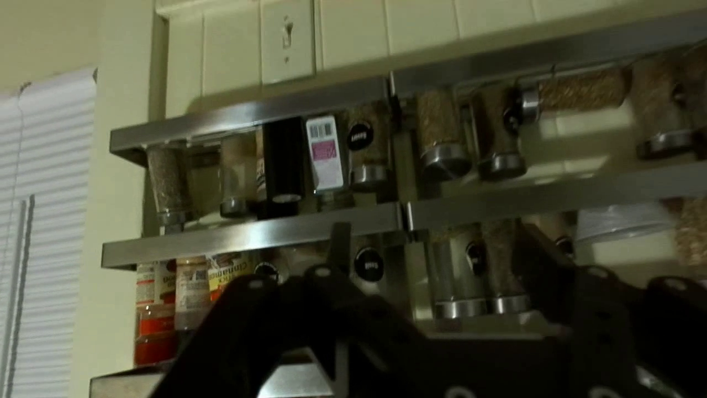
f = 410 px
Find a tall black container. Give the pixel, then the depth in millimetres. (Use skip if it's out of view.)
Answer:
[284, 161], 396 mm
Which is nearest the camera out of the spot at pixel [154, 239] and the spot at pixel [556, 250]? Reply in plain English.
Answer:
When the spot at pixel [154, 239] and the spot at pixel [556, 250] are compared by distance to the camera, the closer is the spot at pixel [556, 250].
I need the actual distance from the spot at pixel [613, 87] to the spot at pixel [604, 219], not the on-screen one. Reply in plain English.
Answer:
The spot at pixel [604, 219] lies at a distance from the spot at pixel [613, 87] of about 131 mm.
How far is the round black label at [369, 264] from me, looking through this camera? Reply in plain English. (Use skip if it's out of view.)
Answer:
The round black label at [369, 264] sits 346 mm from the camera.
